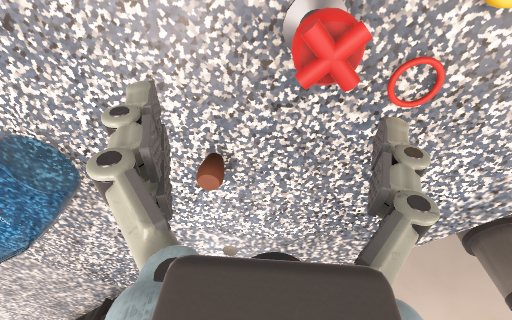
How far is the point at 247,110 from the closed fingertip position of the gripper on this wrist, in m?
0.124

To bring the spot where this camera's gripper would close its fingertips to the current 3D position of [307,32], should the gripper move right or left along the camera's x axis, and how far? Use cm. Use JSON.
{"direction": "right", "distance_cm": 2.0}

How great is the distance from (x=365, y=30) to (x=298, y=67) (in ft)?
0.138

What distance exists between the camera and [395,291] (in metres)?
1.457

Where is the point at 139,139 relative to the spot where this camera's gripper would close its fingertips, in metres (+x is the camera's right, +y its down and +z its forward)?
(-0.050, 0.013, -0.050)

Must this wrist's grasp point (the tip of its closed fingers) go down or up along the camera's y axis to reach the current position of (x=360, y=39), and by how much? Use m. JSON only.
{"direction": "up", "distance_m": 0.044}

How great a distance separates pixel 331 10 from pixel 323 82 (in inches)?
1.57

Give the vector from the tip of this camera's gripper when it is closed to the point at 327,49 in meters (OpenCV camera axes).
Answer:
(0.032, -0.040, -0.003)

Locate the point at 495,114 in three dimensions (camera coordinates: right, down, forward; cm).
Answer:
(23.5, -4.5, 25.3)

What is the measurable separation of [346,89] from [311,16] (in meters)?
0.048

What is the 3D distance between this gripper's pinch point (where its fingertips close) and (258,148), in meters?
0.150

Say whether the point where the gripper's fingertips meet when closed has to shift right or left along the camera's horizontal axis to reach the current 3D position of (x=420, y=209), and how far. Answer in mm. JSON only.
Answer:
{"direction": "right", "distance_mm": 50}

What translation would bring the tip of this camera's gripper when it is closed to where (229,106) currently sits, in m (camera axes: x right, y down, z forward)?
(-0.034, -0.034, 0.118)

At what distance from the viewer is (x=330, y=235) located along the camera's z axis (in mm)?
391

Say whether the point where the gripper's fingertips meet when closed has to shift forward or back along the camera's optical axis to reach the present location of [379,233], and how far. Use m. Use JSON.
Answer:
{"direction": "back", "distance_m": 0.061}

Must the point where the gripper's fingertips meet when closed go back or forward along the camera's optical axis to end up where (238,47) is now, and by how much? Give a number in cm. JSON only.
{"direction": "forward", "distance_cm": 8.1}

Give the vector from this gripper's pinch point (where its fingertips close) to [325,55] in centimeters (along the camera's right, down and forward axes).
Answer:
(3.1, -3.8, 0.0)

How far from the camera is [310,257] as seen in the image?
0.432m

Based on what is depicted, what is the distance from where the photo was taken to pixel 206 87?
250 millimetres

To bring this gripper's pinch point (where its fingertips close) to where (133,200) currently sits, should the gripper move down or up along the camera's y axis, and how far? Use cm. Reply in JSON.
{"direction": "down", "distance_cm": 3.2}
